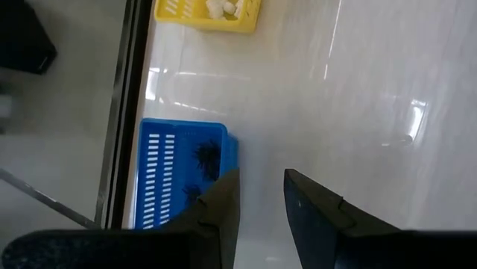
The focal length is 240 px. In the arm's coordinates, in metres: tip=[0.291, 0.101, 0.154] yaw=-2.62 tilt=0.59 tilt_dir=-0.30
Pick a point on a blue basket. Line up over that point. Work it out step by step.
Blue basket: pixel (182, 175)
Going straight down, the gripper lands at: (314, 164)
Gap right in the image ≈ -0.165 m
Gap up in the image ≈ -0.017 m
Image right, in the arm's axes = (cos(yaw), sin(yaw)) = (cos(-2.62), sin(-2.62)) = (-0.867, -0.498)
Image up, in the arm's axes = (-sin(yaw), cos(yaw)) = (0.498, -0.867)
Move = gap right × image right + gap up × image up = -0.165 × (-0.867, -0.498) + (-0.017) × (0.498, -0.867) = (0.135, 0.097) m
New position = tip + move = (0.291, 0.101) + (0.135, 0.097) = (0.426, 0.198) m
Distance to move = √(0.135² + 0.097²) = 0.166 m
Lined up before the move (within 0.02 m)? 0.166 ≥ 0.02, so no
